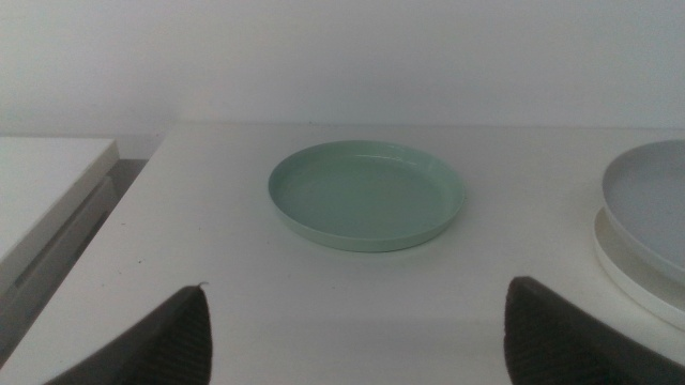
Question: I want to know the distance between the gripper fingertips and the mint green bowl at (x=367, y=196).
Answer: 14.2 inches.

